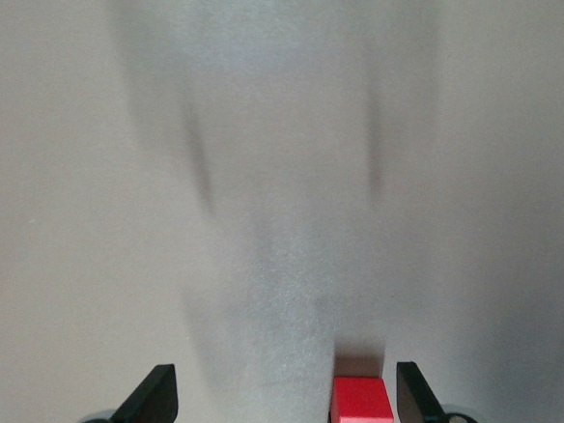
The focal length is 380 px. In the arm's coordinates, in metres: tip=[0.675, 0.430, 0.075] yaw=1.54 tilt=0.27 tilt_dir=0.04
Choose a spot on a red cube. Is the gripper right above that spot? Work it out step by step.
Red cube: pixel (361, 413)
Going straight down, the gripper lands at: (290, 284)
Gap right in the image ≈ 0.042 m
Gap up in the image ≈ -0.074 m
Image right, in the arm's axes = (cos(yaw), sin(yaw)) = (cos(1.54), sin(1.54)) = (0.031, 1.000)
Image up, in the arm's axes = (-sin(yaw), cos(yaw)) = (-1.000, 0.031)
Move = gap right · image right + gap up · image up = 0.042 · (0.031, 1.000) + (-0.074) · (-1.000, 0.031) = (0.075, 0.040) m
New position = tip + move = (0.675, 0.430) + (0.075, 0.040) = (0.750, 0.470) m
Distance to move = √(0.075² + 0.040²) = 0.085 m
Lined up (within 0.02 m)? 0.085 ≥ 0.02, so no
